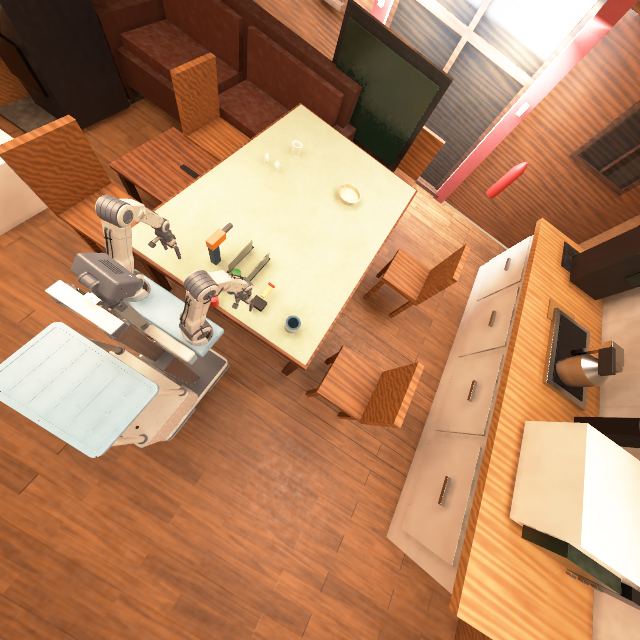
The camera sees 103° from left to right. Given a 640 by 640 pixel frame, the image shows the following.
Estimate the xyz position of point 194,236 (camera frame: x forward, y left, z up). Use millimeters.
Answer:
(1694, 844, 562)

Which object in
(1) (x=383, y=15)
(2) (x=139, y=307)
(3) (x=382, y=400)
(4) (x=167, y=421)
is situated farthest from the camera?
(1) (x=383, y=15)

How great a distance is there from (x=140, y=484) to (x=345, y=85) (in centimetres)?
369.5

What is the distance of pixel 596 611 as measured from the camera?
1503 mm

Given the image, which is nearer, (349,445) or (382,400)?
(382,400)

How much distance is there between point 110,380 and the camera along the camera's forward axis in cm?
100.9

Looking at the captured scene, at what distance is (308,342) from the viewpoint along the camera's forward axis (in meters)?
1.68

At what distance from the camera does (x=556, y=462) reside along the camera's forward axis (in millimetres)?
1498

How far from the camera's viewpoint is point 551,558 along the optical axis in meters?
1.55

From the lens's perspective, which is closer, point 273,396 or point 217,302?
point 217,302

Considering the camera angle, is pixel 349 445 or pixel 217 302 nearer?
pixel 217 302

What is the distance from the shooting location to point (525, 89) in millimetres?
2606

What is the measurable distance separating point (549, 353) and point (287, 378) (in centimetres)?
223.5

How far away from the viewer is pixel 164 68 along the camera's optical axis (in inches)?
94.33

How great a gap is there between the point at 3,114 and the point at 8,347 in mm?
2275

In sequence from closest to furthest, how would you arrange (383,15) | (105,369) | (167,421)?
(105,369), (167,421), (383,15)

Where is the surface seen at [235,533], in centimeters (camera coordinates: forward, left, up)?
(186.4, 62.6, -158.1)

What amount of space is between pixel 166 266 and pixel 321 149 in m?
1.74

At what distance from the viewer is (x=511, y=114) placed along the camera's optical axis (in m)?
2.73

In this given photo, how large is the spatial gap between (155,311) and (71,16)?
2773 millimetres

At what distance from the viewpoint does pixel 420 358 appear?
2822mm

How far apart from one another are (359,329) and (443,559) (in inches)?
72.67

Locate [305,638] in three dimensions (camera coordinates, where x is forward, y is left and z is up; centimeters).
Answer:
(178.5, 10.3, -225.9)
